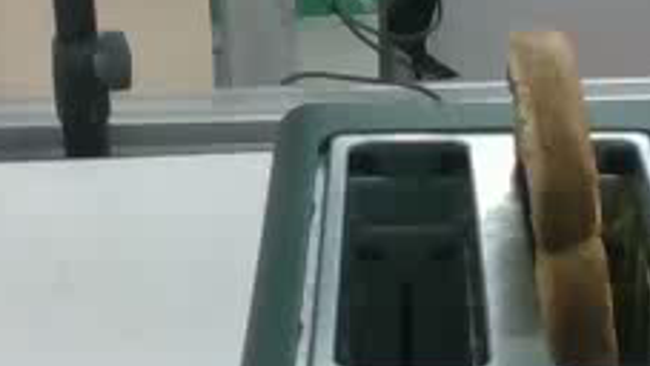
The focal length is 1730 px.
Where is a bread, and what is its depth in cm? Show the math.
Pixel: (559, 170)
Opposite edges: (527, 206), (595, 196)
Apparent size = sqrt((595 - 527)^2 + (206 - 196)^2) = 69 px
True size: about 1.5 cm
Depth = focal length * true size / apparent size = 1730 * 1.5 / 69 = 37.6 cm
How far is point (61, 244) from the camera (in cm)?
73.7
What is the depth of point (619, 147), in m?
0.462
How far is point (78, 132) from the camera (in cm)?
88.5
